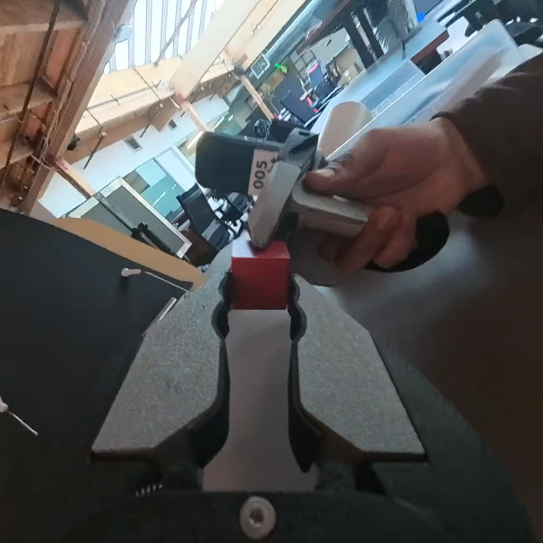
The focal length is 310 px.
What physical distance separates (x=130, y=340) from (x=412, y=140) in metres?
0.303

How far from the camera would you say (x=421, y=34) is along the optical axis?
5.676 feet

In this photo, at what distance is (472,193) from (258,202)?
0.188 meters

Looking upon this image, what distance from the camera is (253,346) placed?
361 millimetres

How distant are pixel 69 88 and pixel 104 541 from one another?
6.072m

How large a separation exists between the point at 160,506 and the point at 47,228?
45.2cm

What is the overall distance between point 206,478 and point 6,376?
7.66 inches

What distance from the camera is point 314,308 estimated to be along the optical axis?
0.106m

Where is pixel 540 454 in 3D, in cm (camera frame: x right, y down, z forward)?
(11.5, 8.0, 12.8)

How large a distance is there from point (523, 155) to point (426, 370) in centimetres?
16.5

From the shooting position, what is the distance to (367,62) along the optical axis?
2.501 m

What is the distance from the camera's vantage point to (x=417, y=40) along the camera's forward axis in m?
1.657

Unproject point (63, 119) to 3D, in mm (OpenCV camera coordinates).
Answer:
(-3300, -2329, 5014)

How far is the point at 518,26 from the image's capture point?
66.64 inches

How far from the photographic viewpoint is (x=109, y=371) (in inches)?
10.96

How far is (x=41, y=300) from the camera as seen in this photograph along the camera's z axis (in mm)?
314

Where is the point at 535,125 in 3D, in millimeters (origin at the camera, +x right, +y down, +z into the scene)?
(176, -94, 225)

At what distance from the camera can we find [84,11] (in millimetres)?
4040
